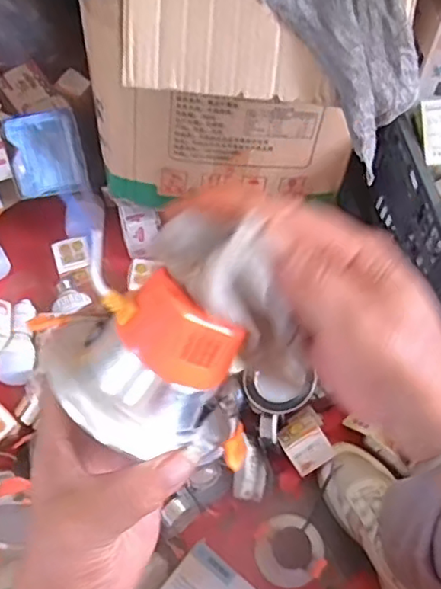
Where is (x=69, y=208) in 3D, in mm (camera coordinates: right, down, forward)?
(-236, -134, 969)

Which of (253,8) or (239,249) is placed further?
(253,8)

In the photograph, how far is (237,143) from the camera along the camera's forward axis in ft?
2.526

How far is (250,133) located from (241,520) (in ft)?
1.632

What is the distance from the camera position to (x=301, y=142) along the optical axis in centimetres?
78.4

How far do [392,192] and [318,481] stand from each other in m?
0.406

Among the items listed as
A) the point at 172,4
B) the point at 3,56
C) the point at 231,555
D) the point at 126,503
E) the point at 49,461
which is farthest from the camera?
the point at 3,56

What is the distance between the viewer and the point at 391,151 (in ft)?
2.695

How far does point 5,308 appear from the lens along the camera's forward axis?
2.883 feet

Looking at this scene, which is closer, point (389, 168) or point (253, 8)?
point (253, 8)

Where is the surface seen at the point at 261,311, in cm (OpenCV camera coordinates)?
(1.8, 0.8, 26.9)

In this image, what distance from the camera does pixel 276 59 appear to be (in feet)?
2.075

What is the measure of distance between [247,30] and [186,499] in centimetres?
55.3

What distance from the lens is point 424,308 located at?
0.852 ft

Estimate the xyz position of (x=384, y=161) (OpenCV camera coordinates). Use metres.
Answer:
(0.227, -0.183, 0.846)

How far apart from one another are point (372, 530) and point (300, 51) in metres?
0.550

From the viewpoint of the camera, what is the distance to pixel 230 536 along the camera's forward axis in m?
0.776

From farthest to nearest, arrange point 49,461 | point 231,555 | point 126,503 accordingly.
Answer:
1. point 231,555
2. point 49,461
3. point 126,503

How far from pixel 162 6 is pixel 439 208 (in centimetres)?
37.3

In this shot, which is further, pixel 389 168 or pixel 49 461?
pixel 389 168

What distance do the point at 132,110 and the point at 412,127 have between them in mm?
345

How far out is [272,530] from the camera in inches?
30.05

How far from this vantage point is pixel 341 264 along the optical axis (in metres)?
0.254
